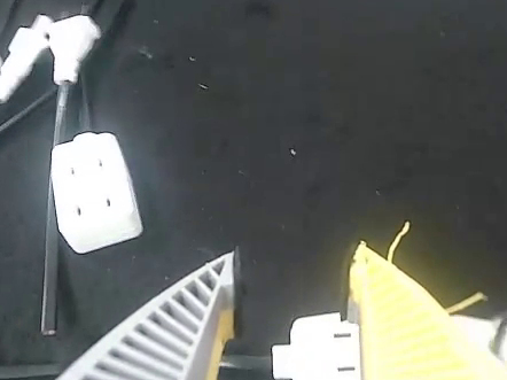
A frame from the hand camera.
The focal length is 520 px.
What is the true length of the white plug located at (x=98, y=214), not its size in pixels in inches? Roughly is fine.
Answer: 2
